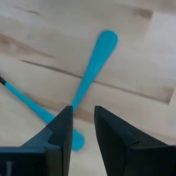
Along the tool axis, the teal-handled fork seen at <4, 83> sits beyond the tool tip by 8.1 centimetres.
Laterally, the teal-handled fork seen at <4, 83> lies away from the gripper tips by 8.9 centimetres to the left.
